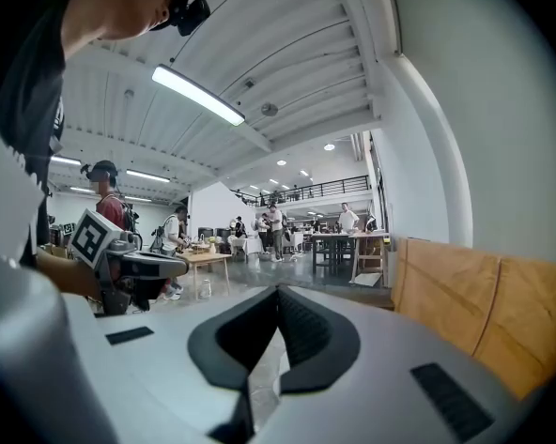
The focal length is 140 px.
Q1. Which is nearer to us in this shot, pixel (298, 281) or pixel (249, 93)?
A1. Pixel (249, 93).

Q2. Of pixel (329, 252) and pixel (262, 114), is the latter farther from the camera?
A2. No.

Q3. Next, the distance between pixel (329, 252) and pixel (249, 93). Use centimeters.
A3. 287 cm.

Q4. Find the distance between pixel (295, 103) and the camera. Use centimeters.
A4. 164 cm.

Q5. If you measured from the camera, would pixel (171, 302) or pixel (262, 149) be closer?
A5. Pixel (171, 302).

